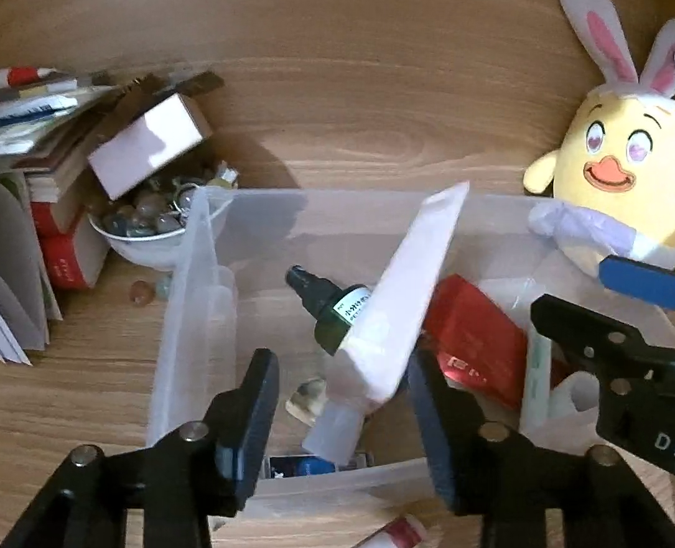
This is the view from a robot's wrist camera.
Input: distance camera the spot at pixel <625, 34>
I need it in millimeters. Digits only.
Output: 238
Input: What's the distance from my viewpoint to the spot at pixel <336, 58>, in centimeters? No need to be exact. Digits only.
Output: 26
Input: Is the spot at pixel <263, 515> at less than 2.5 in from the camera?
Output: No
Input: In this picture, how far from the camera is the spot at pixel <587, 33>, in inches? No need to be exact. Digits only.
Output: 9
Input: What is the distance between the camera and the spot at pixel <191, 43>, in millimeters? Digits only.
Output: 226
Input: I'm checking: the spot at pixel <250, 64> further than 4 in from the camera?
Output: Yes
